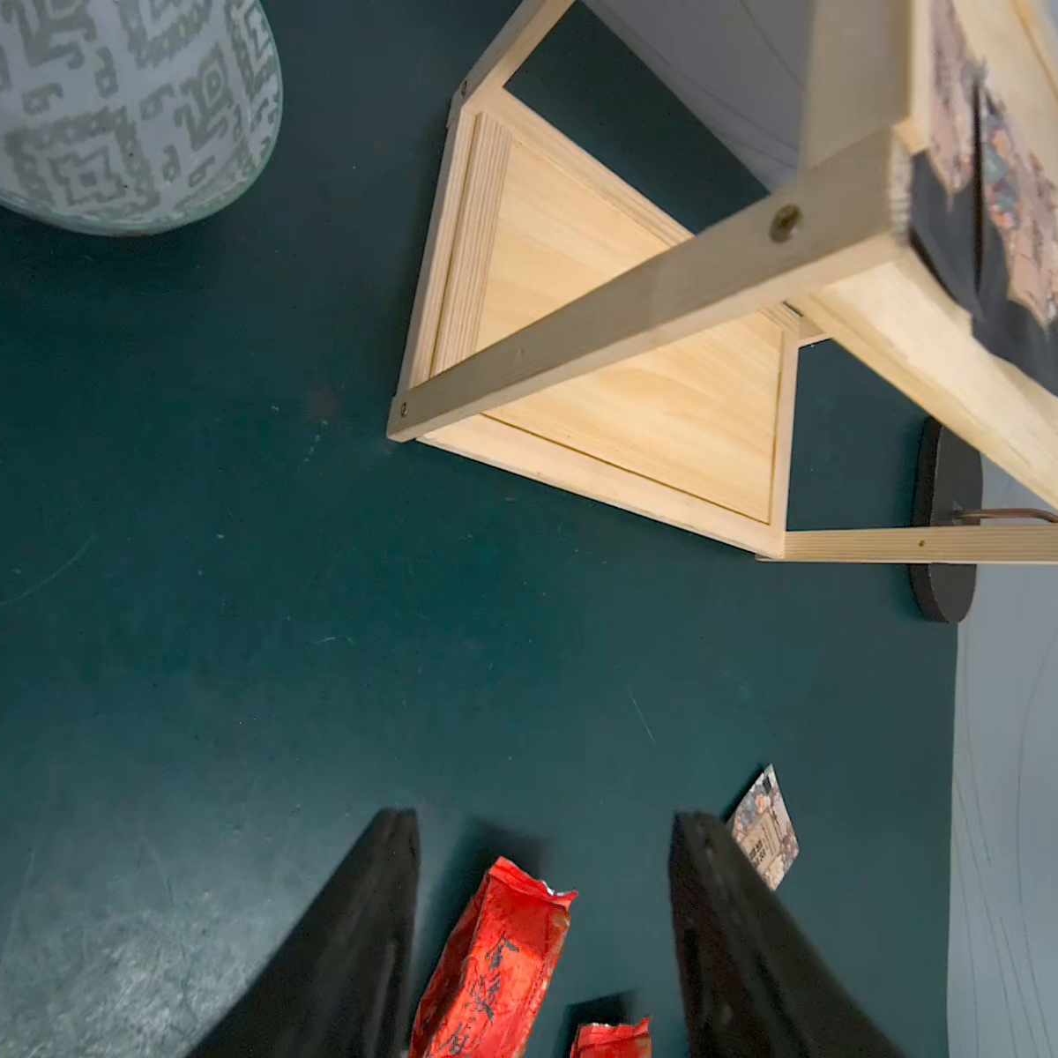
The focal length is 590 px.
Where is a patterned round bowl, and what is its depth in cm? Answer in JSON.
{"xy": [101, 112], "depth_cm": 15.8}
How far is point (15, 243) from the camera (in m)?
0.207
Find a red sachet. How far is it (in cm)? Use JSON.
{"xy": [489, 982], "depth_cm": 26.9}
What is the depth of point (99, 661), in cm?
21.4
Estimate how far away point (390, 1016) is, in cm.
8.1
